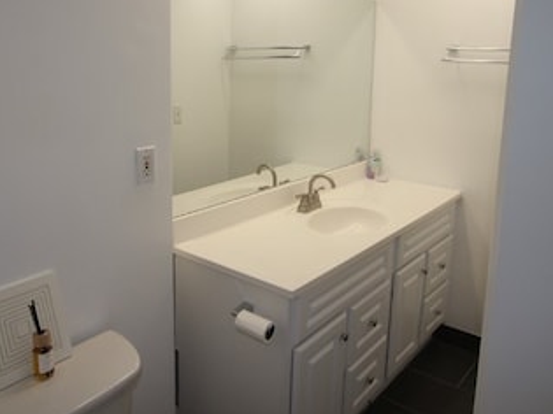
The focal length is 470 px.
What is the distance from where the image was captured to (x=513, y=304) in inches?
34.1

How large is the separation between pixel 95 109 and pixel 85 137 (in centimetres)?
9

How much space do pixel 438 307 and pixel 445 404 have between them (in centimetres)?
53

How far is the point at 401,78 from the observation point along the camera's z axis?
274 centimetres

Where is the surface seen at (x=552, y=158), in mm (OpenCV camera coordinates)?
(444, -82, 773)

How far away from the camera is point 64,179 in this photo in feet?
4.49

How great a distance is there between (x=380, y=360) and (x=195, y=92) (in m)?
1.46

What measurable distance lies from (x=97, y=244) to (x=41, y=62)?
582mm

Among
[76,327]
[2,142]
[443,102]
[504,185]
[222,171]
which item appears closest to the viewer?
[504,185]

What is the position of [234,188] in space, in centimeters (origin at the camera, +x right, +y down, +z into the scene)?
(-20, -10, 224)

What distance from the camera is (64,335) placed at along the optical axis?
1.41m

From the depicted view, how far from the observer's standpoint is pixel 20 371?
52.5 inches

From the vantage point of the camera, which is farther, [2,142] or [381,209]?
[381,209]

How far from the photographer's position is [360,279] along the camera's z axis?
1943 mm

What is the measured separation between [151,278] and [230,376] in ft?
1.48

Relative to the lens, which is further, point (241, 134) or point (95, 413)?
point (241, 134)

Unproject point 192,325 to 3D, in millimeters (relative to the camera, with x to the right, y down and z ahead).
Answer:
(-320, 431, 1836)

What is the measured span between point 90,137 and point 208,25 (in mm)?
855

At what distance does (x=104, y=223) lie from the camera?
4.95ft

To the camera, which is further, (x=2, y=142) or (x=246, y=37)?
(x=246, y=37)

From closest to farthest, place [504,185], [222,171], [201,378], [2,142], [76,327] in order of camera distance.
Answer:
1. [504,185]
2. [2,142]
3. [76,327]
4. [201,378]
5. [222,171]

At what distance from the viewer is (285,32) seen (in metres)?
2.35

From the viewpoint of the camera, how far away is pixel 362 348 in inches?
81.6
